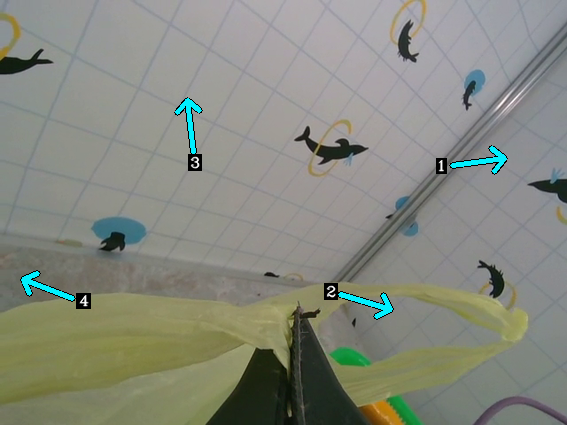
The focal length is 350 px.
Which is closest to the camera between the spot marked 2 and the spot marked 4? the spot marked 4
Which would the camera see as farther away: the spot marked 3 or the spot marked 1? the spot marked 1
